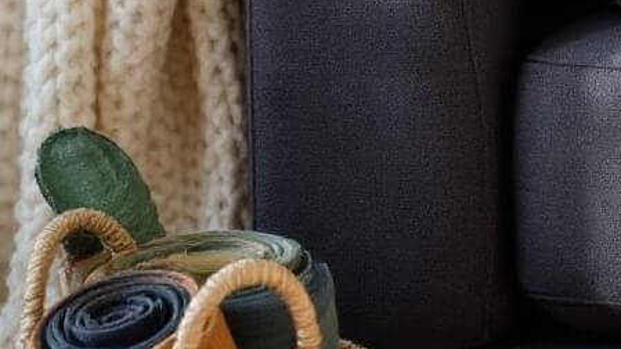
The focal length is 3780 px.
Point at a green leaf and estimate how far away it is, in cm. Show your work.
Location: (94, 184)
Edges: (46, 139), (152, 238)
Size in the image = √((152 - 46)² + (238 - 139)²) = 145 px
Real size ≈ 10.9 cm
Depth = focal length · real size / size in the image = 3780 · 10.9 / 145 = 284.2 cm
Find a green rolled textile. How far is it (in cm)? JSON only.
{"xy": [252, 302], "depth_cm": 270.4}
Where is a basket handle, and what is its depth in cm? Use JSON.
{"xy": [212, 305], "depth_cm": 263.1}
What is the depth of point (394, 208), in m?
2.91
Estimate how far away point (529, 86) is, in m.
2.93
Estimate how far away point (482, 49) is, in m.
2.91
